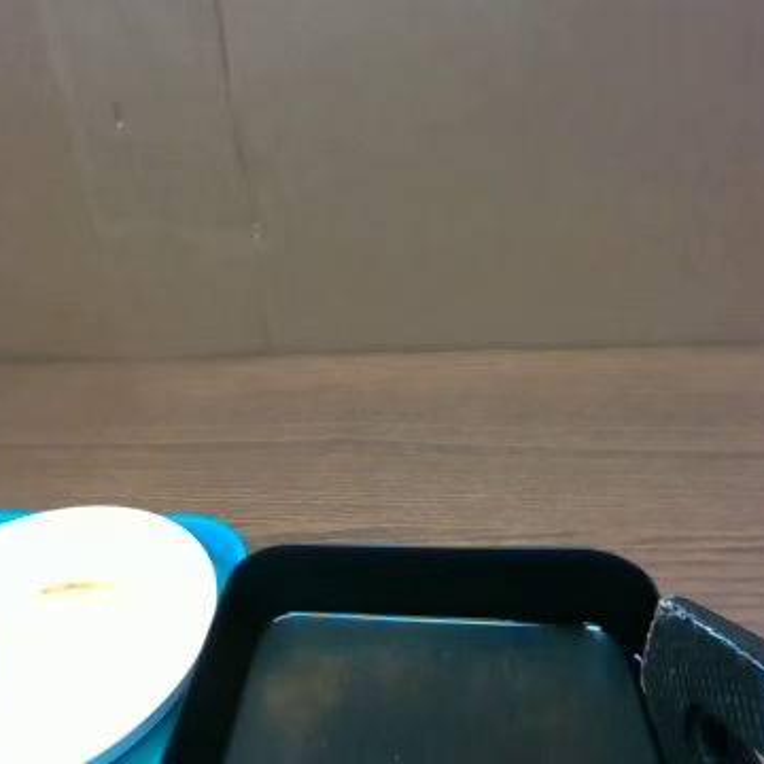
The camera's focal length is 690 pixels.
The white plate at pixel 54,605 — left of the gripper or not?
yes

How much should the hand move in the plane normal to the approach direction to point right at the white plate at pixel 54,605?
Move 140 millimeters left and 192 millimeters down.

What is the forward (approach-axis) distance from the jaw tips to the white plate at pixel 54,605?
The white plate at pixel 54,605: 211 millimeters.

